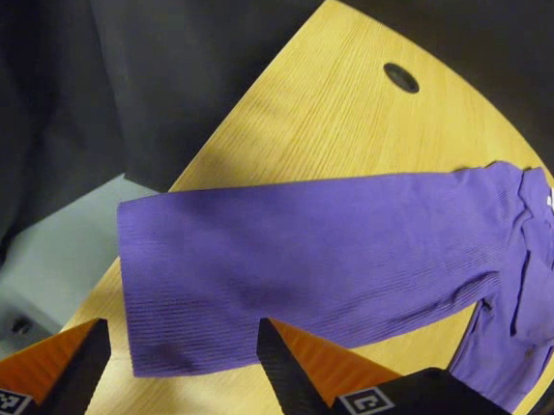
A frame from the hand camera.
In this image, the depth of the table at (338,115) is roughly 0.290 meters.
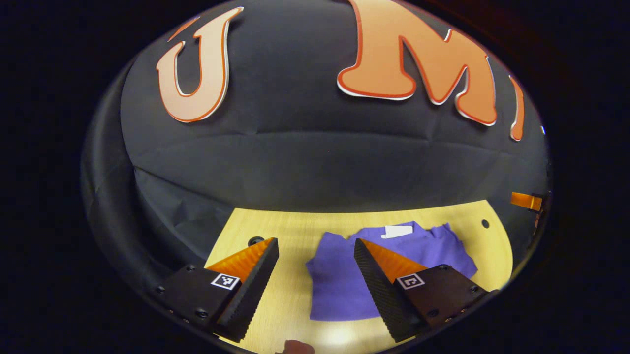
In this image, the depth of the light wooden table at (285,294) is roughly 0.272 meters.
